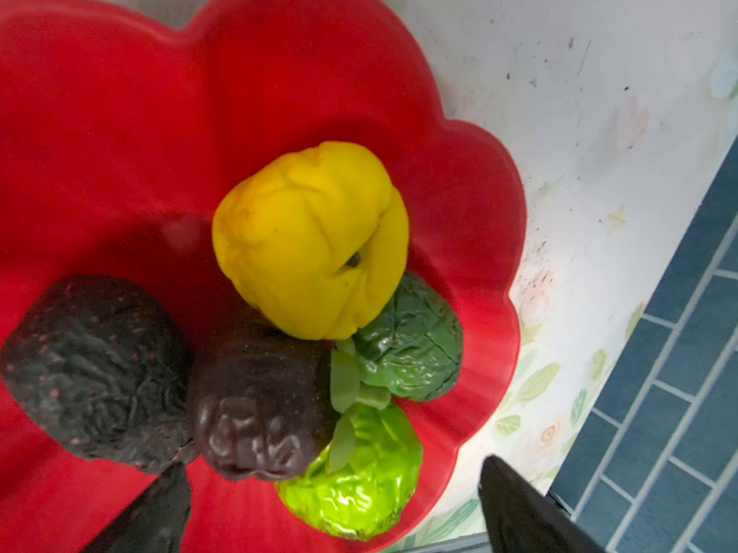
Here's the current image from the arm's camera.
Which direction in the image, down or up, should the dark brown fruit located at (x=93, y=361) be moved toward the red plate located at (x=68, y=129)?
up

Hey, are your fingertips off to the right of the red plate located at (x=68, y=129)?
yes

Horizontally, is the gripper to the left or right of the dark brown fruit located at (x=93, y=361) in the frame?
right

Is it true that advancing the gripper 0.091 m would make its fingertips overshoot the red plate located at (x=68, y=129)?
yes

